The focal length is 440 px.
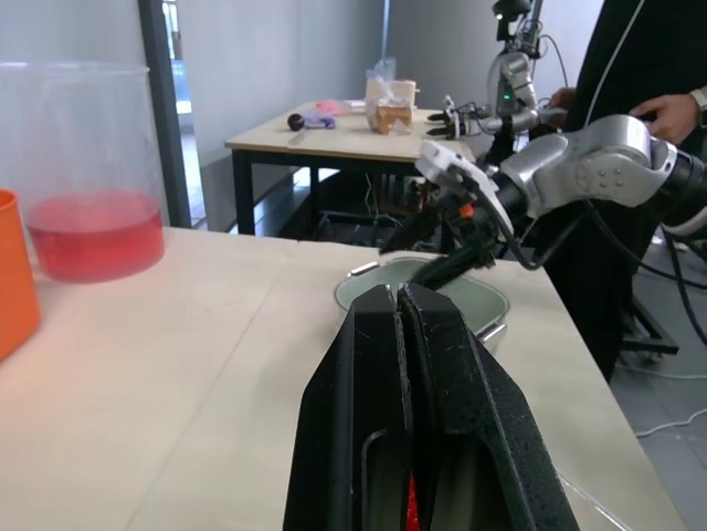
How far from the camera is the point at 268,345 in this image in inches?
18.66

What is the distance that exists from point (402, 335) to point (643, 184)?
0.358 meters

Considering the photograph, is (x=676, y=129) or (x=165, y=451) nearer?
(x=165, y=451)

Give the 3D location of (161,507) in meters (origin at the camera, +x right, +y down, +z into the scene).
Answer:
(-0.137, 0.167, 0.305)

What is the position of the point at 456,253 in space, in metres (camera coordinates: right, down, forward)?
(0.083, -0.011, 0.375)

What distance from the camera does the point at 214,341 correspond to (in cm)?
47.7

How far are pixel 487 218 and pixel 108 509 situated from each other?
35.1 centimetres

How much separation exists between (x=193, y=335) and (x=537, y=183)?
0.382 m

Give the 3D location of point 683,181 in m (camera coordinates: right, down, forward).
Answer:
(0.253, -0.066, 0.344)

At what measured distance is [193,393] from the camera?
40.6 centimetres

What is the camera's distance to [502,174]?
1.282 feet

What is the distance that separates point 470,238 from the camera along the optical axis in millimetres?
366

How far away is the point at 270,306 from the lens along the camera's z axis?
54.1cm

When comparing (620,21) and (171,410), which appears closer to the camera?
(171,410)

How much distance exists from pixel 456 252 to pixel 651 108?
641mm

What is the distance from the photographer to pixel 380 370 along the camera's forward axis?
6.6 centimetres

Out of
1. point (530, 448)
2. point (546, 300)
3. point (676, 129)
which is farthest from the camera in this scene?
point (676, 129)

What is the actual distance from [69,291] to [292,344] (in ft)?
1.046

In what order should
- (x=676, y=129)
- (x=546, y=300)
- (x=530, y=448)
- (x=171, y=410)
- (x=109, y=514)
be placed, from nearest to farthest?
(x=530, y=448) → (x=109, y=514) → (x=171, y=410) → (x=546, y=300) → (x=676, y=129)

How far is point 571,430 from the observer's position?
38.8 centimetres

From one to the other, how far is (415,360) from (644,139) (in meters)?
0.369

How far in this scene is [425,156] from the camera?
360 mm
